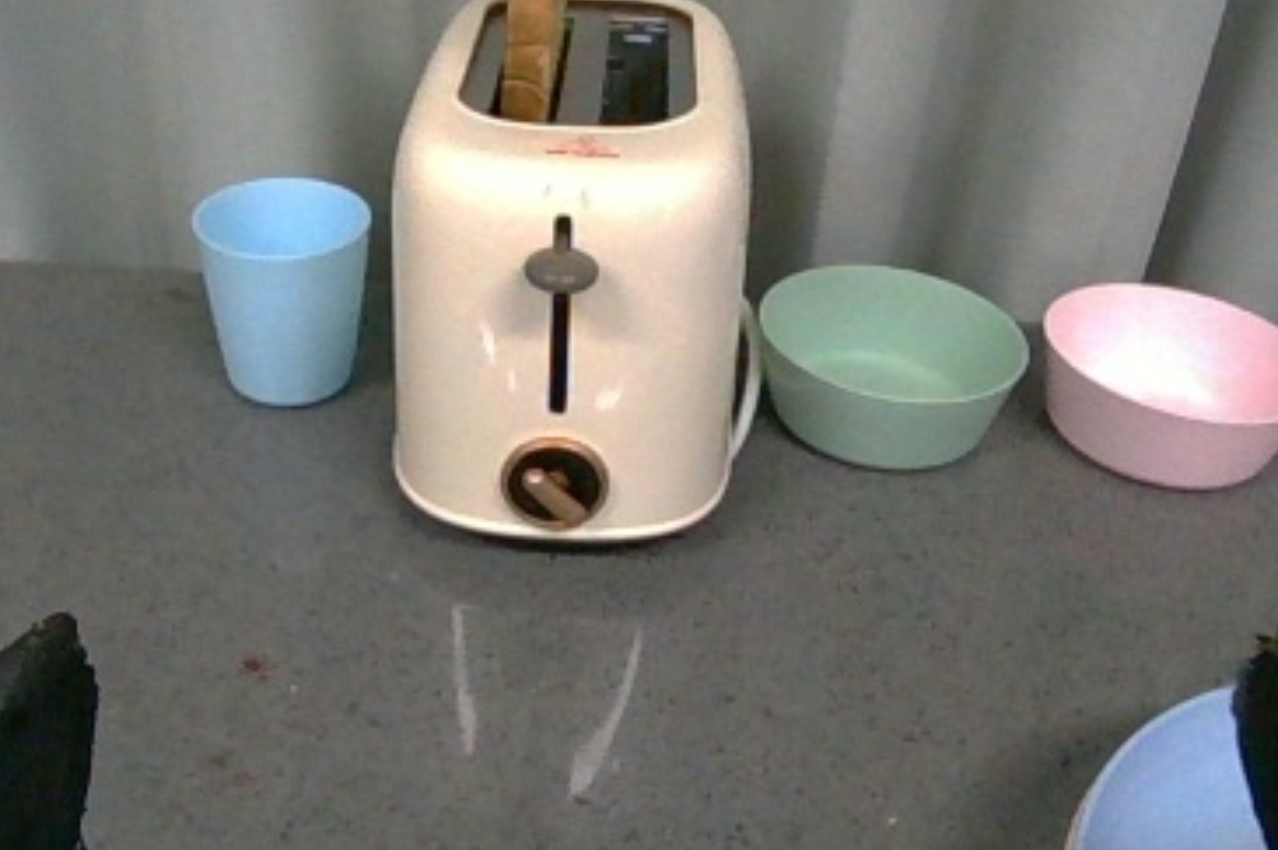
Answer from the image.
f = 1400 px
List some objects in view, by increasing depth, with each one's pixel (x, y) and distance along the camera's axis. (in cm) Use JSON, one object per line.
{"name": "light blue cup", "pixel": [281, 260], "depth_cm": 58.3}
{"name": "green bowl", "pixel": [866, 365], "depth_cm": 68.1}

